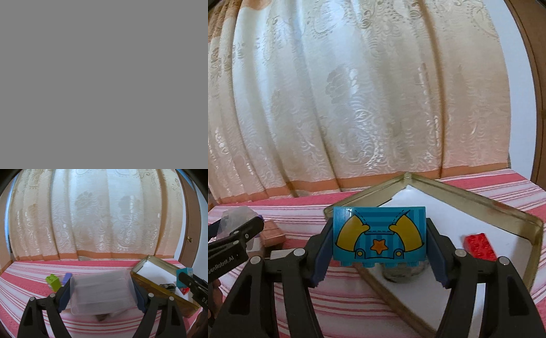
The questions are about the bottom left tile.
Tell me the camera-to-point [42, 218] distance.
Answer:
approximately 22.5 cm
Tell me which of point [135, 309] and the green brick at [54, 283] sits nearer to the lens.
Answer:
point [135, 309]
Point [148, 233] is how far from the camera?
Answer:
approximately 34.4 cm
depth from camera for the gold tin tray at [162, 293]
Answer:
approximately 14.2 cm
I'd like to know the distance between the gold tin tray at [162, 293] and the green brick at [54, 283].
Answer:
approximately 28.5 cm
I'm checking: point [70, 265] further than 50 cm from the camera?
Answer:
no
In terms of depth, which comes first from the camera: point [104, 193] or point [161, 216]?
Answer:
point [104, 193]
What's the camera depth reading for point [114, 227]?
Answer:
approximately 31.9 cm
